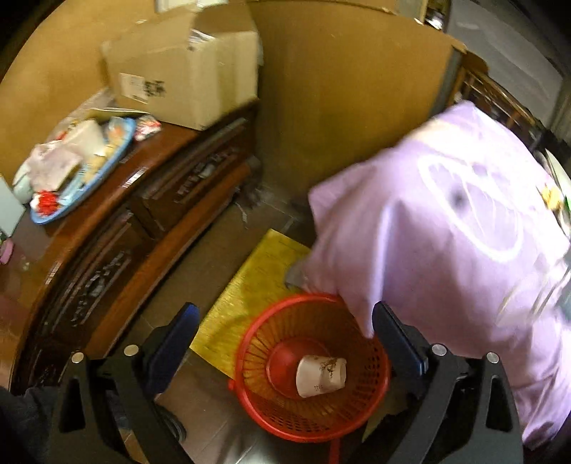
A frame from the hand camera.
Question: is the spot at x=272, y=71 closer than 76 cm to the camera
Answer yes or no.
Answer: yes

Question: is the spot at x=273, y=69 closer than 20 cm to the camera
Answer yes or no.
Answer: no

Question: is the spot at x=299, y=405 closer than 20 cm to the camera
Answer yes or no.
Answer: no

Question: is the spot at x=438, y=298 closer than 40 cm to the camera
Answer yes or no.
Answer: yes

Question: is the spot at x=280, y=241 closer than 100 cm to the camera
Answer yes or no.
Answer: yes

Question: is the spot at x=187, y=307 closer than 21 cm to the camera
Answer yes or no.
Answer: yes

